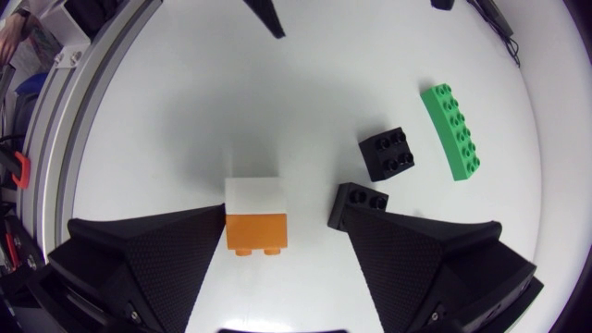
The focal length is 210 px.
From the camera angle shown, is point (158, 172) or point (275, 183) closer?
point (275, 183)

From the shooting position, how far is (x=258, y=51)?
15.8 cm

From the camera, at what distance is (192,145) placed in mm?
136

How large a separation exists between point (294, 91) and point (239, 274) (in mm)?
138

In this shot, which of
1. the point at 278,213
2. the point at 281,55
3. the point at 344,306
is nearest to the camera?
the point at 278,213

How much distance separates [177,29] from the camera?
15.3cm

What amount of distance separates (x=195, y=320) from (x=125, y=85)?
0.20 meters

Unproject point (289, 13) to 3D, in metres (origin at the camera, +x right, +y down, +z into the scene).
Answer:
(0.002, -0.139, 0.172)

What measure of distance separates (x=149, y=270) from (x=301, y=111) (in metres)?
0.14

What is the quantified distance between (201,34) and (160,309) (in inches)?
7.70

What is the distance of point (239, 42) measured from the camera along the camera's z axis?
0.16 meters

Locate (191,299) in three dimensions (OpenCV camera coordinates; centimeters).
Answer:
(-3.9, 5.8, 6.4)

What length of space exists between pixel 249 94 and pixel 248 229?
0.10 m

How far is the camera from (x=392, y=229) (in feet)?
0.20

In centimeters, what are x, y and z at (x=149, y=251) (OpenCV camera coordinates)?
(-3.7, 2.6, 4.3)

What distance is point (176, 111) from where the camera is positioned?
0.14 m

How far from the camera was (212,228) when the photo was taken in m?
0.09

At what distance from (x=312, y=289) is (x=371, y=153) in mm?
107

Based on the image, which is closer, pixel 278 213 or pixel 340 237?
pixel 278 213

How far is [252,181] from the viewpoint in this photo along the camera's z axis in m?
0.10

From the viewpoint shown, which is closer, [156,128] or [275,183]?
[275,183]

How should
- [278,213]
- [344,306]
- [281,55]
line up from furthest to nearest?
1. [281,55]
2. [344,306]
3. [278,213]

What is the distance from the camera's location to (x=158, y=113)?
5.37 inches
